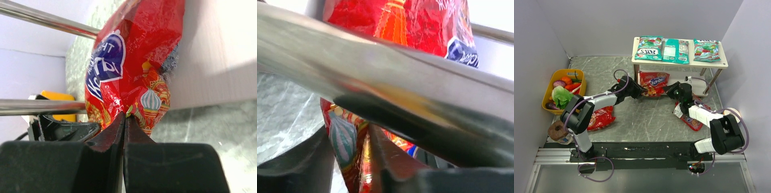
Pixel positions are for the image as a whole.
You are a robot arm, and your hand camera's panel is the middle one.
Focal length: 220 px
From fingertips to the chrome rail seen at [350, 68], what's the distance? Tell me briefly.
Close to 0.085 metres.
